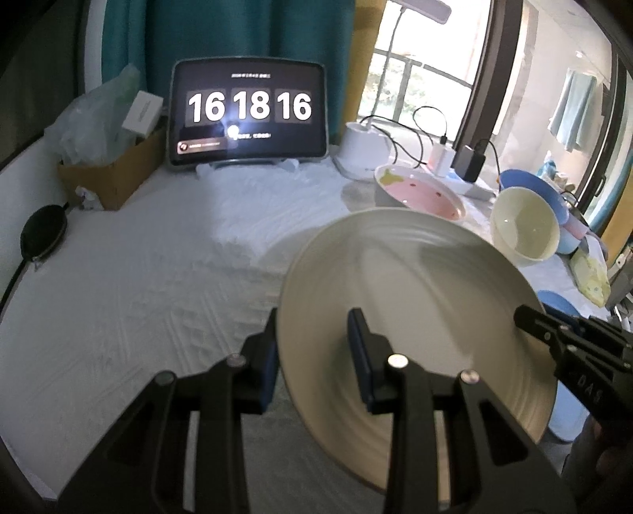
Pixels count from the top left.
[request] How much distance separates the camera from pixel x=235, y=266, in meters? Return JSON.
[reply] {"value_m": 0.202}
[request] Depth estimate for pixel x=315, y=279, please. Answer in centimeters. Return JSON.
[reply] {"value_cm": 13.4}
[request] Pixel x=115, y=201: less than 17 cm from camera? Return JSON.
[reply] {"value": false}
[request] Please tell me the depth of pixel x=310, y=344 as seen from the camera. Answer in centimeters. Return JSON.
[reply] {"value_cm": 10.7}
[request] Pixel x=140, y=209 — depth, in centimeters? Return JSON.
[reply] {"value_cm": 23.3}
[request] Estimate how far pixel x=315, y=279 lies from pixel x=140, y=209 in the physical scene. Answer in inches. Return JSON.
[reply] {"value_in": 9.5}
